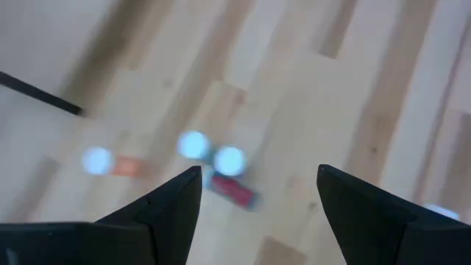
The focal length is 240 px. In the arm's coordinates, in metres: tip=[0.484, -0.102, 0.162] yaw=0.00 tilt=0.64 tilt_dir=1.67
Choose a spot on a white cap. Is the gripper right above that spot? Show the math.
White cap: pixel (229, 157)
Where the gripper would land: (258, 193)
Gap right in the image ≈ -0.026 m
Gap up in the image ≈ 0.028 m
Image right, in the arm's axes = (cos(yaw), sin(yaw)) = (cos(0.00), sin(0.00)) = (1.000, 0.000)
Image up, in the arm's axes = (-sin(yaw), cos(yaw)) = (0.000, 1.000)
Move = gap right × image right + gap up × image up = -0.026 × (1.000, 0.000) + 0.028 × (0.000, 1.000) = (-0.026, 0.028) m
Goal = tip + move = (0.484, -0.102) + (-0.026, 0.028) = (0.458, -0.074) m
Distance to move = √((-0.026)² + 0.028²) = 0.038 m
Lined up (within 0.02 m)? 0.038 ≥ 0.02, so no
